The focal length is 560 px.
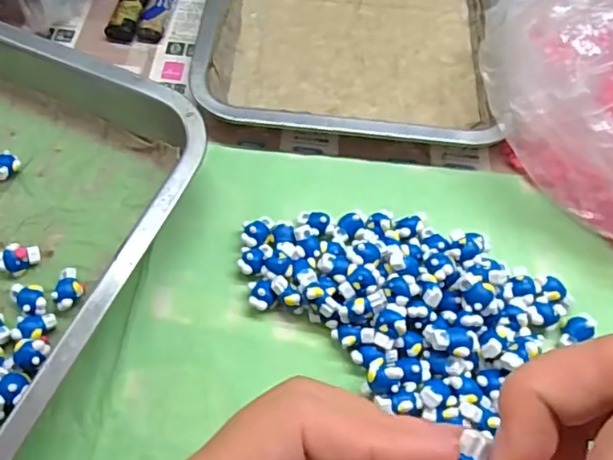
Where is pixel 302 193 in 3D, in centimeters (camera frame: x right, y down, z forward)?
(-0.3, -2.2, 34.0)

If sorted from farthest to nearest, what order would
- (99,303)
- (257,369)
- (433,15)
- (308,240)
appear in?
(433,15), (308,240), (257,369), (99,303)

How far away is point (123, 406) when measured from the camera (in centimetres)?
27.2

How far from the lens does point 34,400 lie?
0.226 meters

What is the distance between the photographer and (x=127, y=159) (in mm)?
340

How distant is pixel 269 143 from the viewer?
1.191 feet

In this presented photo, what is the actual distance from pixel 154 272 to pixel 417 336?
14.4 centimetres

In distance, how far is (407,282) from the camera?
11.66 inches

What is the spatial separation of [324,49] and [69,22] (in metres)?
0.187

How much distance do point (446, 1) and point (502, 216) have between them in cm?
19.2

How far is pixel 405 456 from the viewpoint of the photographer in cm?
14.4

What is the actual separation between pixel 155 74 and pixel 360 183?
16.2 cm

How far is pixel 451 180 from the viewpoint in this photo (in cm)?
36.0

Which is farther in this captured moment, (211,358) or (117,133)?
(117,133)

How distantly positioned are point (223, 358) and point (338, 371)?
0.059 metres

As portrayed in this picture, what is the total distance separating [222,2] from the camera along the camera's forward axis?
389 mm

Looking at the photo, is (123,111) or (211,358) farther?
(123,111)

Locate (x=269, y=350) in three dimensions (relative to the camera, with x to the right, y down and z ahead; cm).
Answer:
(-2.0, 6.2, 29.3)

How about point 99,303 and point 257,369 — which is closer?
point 99,303

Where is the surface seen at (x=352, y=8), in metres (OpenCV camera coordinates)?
(0.033, -0.168, 0.428)

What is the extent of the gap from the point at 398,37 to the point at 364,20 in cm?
2.9

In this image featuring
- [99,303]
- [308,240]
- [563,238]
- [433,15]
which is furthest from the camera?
[433,15]

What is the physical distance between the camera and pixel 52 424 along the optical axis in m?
0.262
